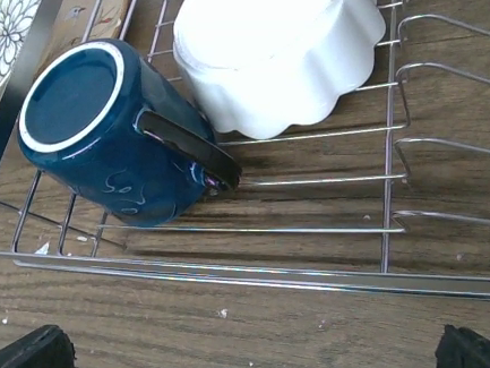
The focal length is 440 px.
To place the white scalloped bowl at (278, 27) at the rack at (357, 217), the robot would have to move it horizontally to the right in the image.
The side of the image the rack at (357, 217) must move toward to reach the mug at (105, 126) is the left.
